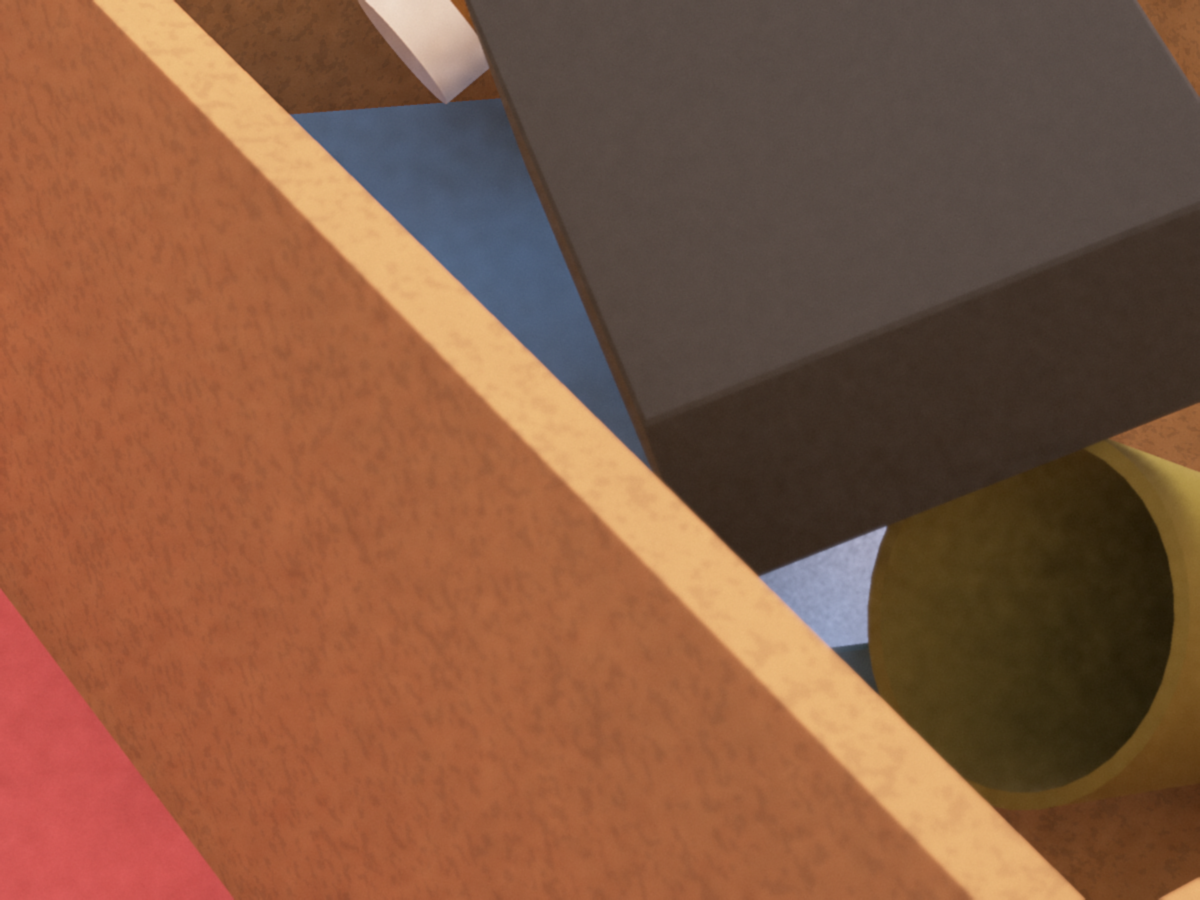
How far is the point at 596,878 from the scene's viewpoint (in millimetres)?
417

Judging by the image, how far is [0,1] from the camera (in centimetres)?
49.9

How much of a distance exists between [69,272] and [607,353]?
0.096 metres

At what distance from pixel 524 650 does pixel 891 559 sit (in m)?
0.136

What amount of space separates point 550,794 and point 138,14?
0.143 meters

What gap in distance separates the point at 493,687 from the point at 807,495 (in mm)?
85

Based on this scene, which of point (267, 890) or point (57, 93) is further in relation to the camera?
point (267, 890)

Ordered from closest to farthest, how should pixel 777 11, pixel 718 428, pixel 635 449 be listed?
1. pixel 718 428
2. pixel 777 11
3. pixel 635 449

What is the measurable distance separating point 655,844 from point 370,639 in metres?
0.076

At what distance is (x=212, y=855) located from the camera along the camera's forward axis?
0.549 meters

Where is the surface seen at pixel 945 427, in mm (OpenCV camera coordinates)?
(58, -4, 485)

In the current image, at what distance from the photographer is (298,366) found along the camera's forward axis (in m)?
0.445

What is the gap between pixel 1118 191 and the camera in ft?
1.533

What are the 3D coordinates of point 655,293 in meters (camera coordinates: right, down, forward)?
(0.009, -0.026, 0.476)

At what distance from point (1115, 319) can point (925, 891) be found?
15.8 centimetres

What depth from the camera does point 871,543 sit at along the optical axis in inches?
22.20

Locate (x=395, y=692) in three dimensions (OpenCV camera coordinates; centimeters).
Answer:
(-3.2, 3.8, 45.4)

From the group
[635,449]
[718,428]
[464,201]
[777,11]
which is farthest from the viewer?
[464,201]

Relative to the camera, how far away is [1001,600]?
553 mm

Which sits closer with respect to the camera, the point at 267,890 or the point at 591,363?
the point at 267,890

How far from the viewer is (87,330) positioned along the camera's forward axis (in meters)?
0.515

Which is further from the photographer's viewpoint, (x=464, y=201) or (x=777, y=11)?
(x=464, y=201)

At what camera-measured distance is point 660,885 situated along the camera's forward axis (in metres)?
0.401
